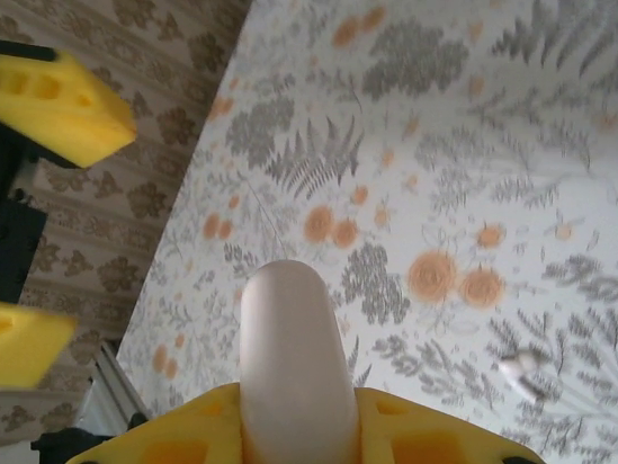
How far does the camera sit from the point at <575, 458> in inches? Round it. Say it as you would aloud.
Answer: Ten inches
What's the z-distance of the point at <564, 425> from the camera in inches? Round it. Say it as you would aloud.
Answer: Ten inches
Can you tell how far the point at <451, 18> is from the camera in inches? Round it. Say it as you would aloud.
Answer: Sixteen inches
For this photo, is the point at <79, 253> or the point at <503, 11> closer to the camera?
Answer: The point at <503, 11>
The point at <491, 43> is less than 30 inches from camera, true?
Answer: Yes
